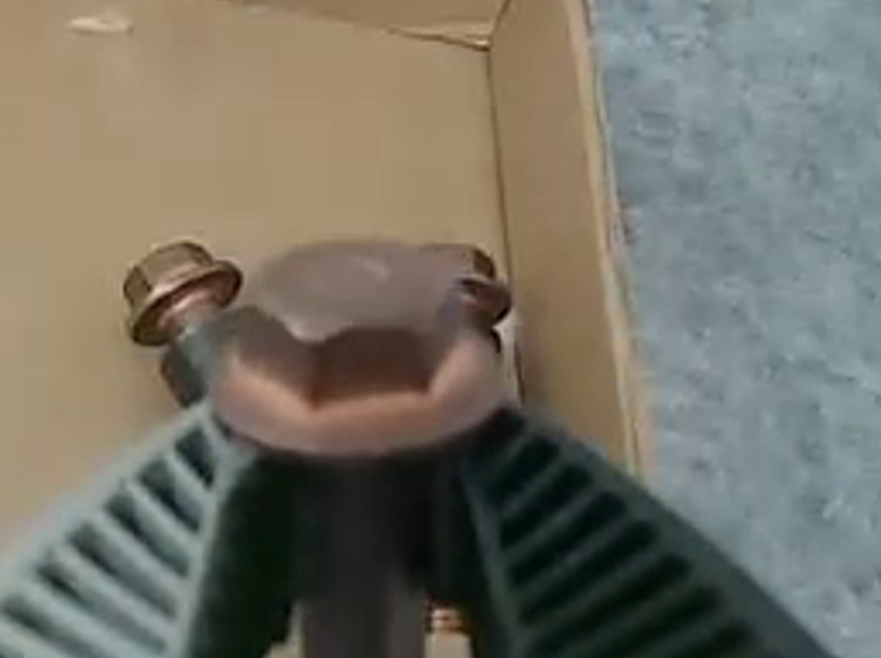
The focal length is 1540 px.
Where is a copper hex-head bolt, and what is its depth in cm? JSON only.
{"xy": [183, 282], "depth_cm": 25.1}
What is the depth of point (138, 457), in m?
0.112
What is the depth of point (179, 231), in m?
0.275
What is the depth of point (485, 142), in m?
0.309
